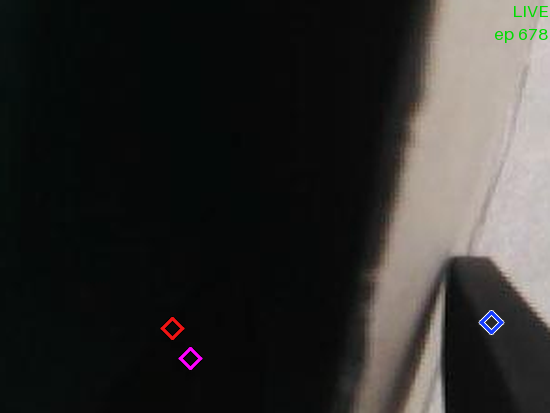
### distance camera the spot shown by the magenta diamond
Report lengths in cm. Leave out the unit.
9

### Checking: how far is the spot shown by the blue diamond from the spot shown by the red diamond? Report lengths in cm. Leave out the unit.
3

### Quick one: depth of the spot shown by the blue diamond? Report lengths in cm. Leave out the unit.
10

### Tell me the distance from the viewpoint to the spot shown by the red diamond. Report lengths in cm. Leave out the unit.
10

